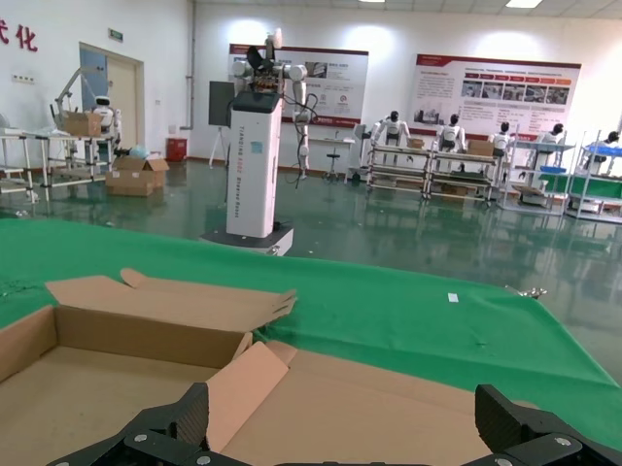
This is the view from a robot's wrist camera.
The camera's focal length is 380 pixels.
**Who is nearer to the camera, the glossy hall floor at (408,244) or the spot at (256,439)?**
The spot at (256,439).

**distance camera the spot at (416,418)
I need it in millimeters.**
392 mm.

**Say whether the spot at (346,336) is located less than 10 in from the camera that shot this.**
No.

